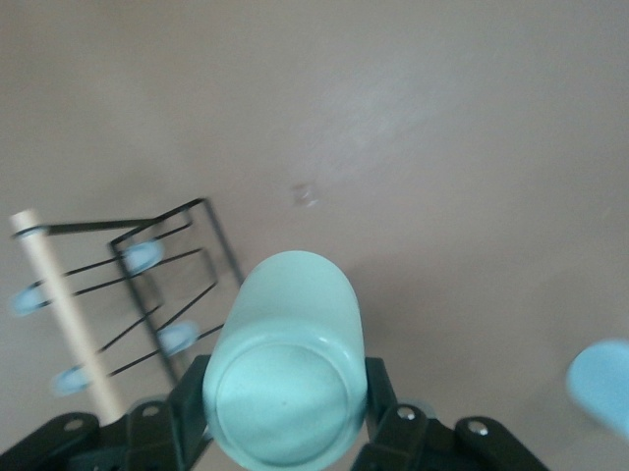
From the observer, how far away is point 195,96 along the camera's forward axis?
0.420m

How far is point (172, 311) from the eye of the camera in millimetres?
449

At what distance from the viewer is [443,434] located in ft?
0.360

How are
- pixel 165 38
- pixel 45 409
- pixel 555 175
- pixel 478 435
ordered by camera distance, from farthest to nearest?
pixel 45 409, pixel 165 38, pixel 555 175, pixel 478 435

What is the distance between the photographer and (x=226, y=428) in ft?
0.405

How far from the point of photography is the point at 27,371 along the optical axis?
486 mm

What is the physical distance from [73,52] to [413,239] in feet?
1.449

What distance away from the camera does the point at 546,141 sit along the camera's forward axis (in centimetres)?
37.2

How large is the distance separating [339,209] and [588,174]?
24.7 cm

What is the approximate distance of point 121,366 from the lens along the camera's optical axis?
0.466 m

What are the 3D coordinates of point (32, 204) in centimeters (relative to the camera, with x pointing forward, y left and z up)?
(46.2, 34.9, 4.0)

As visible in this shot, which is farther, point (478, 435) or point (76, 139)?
point (76, 139)

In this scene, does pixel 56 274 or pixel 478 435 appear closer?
pixel 478 435

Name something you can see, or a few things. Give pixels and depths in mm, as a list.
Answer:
- holder (147,294): 451 mm
- mint cup (285,377): 122 mm
- light blue cup (601,385): 371 mm

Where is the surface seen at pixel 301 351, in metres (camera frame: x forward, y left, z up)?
(0.121, 0.005, -0.037)

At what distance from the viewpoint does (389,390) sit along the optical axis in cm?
12.9

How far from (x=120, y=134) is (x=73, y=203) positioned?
104 millimetres

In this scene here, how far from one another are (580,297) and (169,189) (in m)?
0.454
